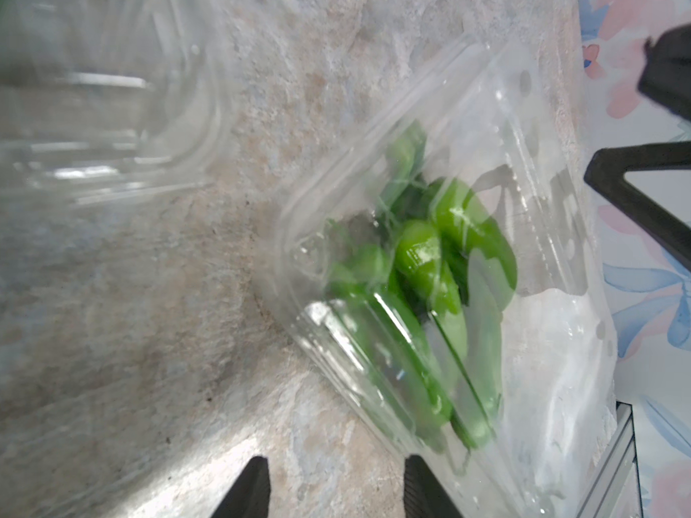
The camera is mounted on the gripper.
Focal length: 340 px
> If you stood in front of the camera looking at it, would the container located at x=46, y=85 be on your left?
No
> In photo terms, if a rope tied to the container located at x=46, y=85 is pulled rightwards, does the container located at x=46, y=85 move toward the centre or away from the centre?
Toward the centre
